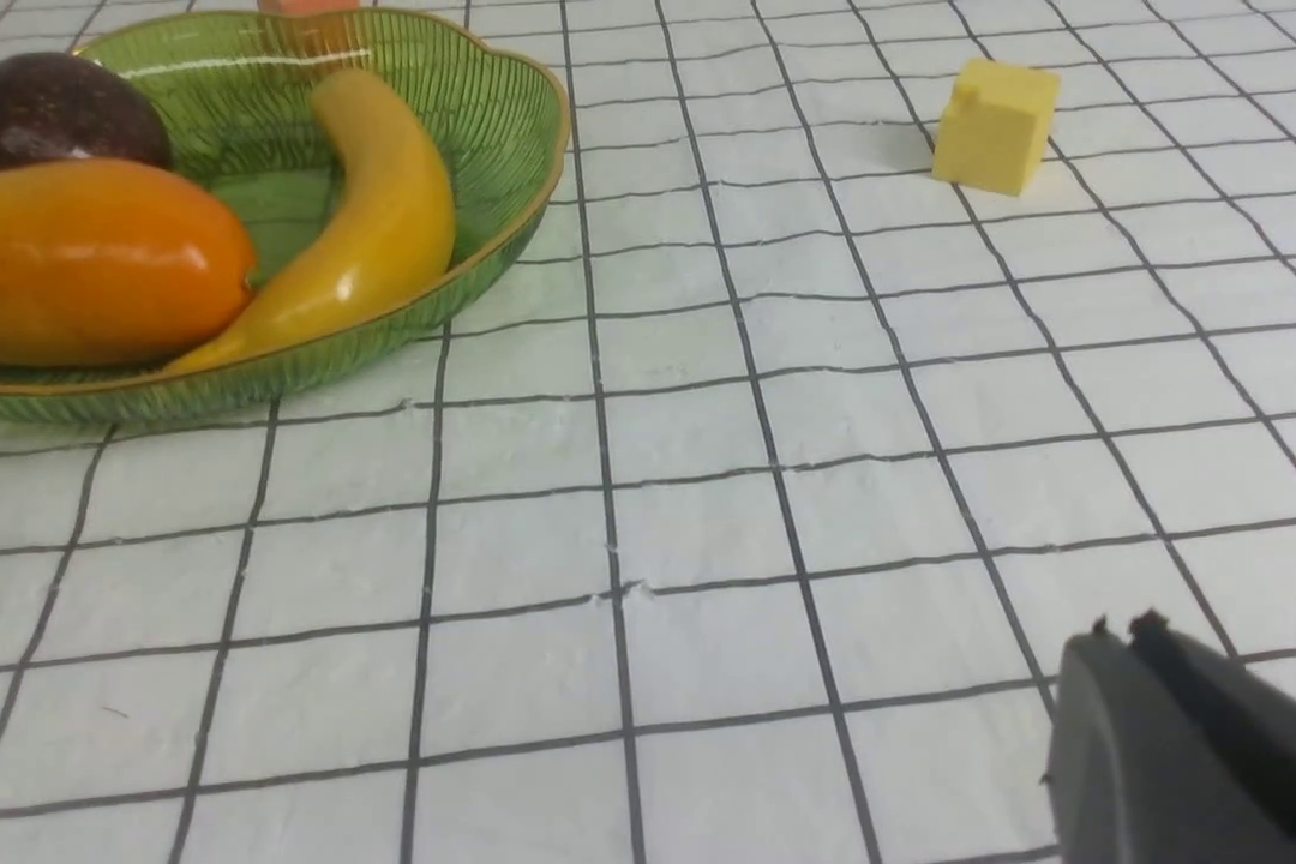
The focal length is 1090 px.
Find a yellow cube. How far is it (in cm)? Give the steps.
Location: (996, 125)
Edge pixels: (979, 188), (1008, 64)
Apparent size = sqrt((1008 - 979)^2 + (188 - 64)^2) = 127 px
Physical size ≈ 4.6 cm
Depth = focal length * physical size / apparent size = 1090 * 4.6 / 127 = 39.5 cm
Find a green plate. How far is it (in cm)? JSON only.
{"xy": [489, 144], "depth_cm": 43.3}
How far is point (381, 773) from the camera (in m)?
0.247
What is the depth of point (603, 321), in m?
0.365
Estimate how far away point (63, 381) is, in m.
0.342
